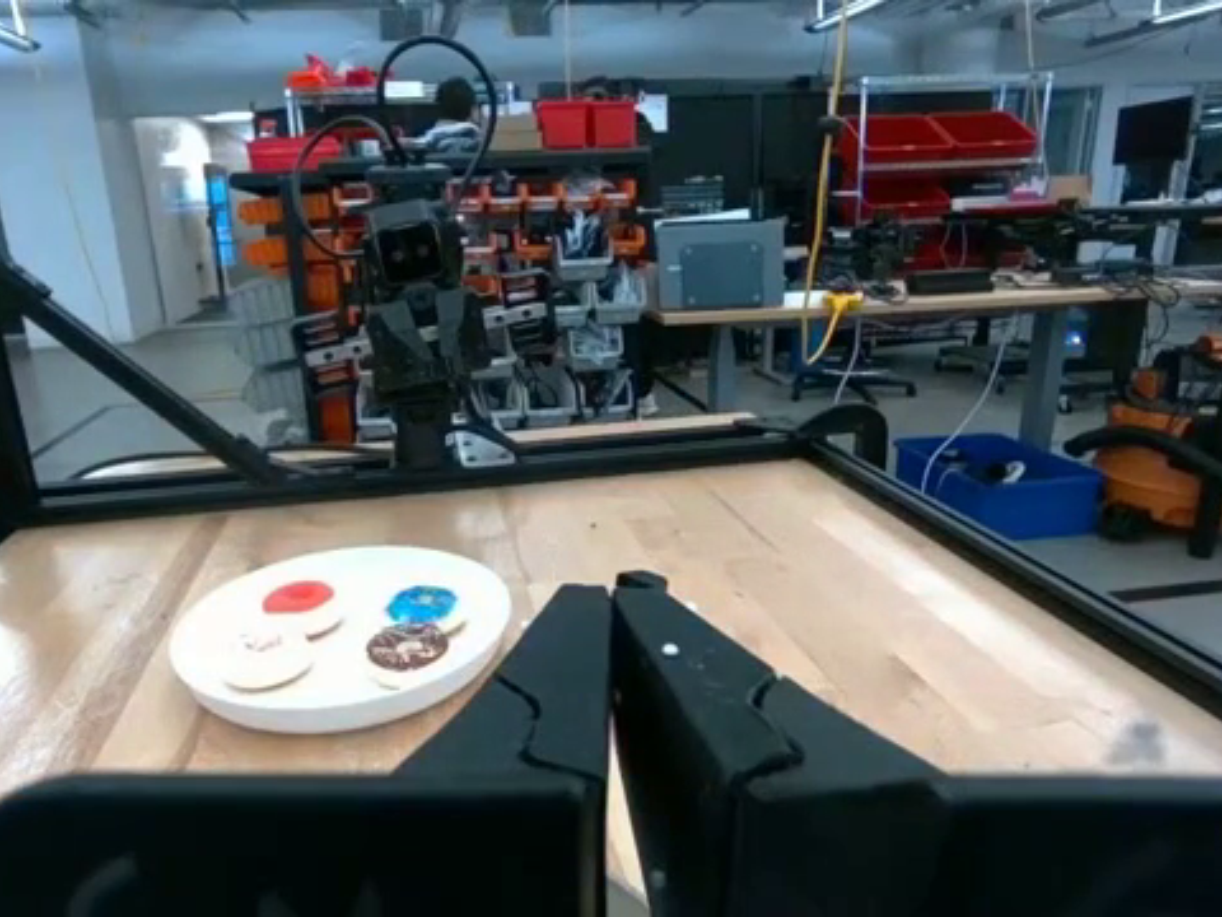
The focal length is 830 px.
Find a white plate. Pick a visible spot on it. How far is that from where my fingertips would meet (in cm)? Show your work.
Where the fingertips would meet: at (608, 602), depth ≈ 10.9 cm
White plate: at (344, 694), depth ≈ 42.3 cm
Ahead = object depth − fingertip depth = 42.3 − 10.9 = 31.4 cm
Right of the fingertips ≈ -10.5 cm
Down from the fingertips ≈ 10.1 cm
Straight-line distance = √(ahead² + right² + down²) = √(31.4² + (-10.5)² + 10.1²) = 34.6 cm
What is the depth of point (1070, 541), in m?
2.41
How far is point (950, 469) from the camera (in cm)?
250.8
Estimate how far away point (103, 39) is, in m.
4.54
